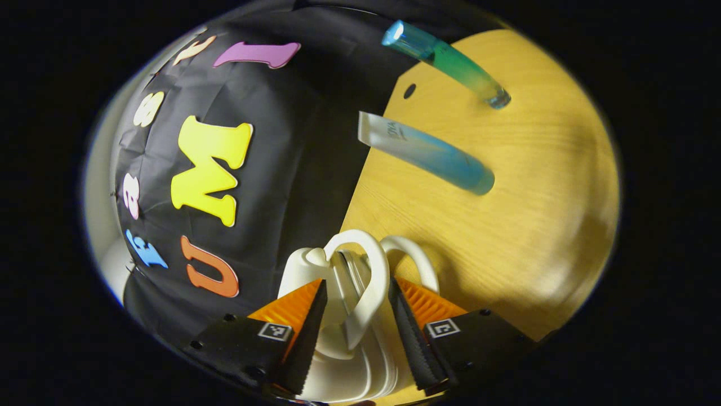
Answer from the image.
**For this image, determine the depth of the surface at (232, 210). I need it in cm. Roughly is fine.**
45 cm

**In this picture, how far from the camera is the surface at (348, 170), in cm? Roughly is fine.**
49 cm

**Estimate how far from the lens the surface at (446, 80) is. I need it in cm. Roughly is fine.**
24 cm

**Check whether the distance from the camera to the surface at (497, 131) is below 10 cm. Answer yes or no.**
no

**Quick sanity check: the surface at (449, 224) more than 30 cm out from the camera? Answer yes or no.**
no

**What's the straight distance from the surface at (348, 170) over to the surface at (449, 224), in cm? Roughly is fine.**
35 cm

